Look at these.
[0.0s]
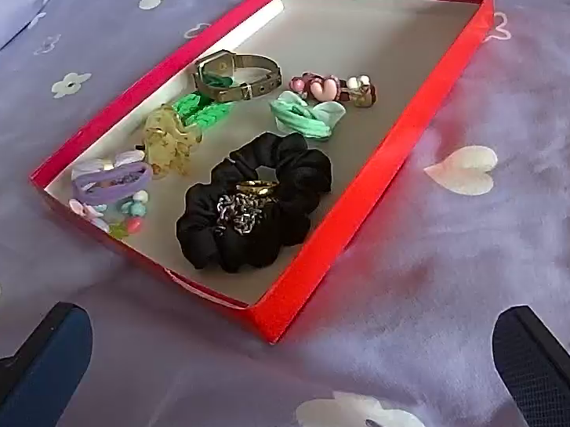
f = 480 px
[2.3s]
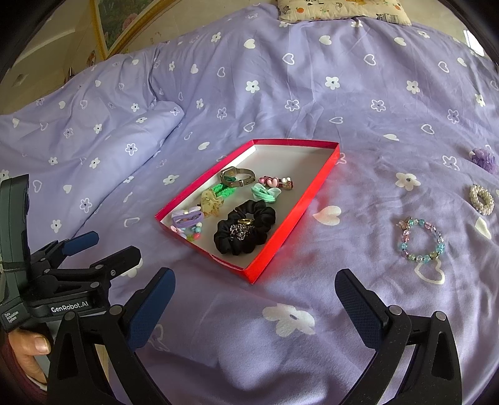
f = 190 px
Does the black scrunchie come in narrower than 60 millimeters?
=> Nope
